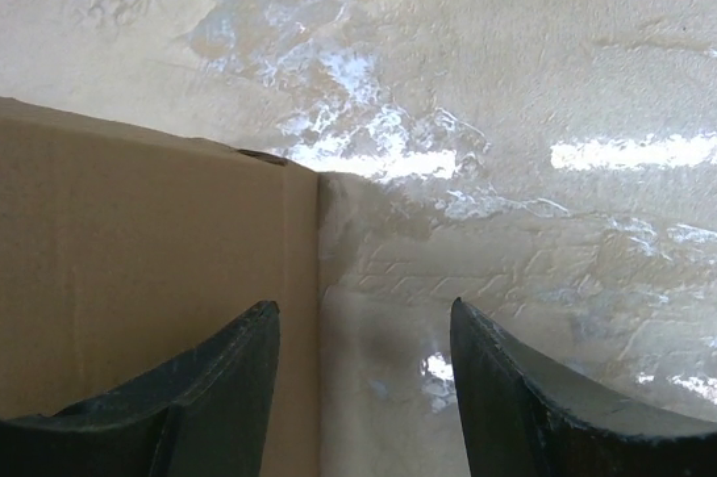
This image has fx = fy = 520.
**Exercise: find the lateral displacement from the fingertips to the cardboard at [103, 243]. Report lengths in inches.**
2.6 in left, approximately.

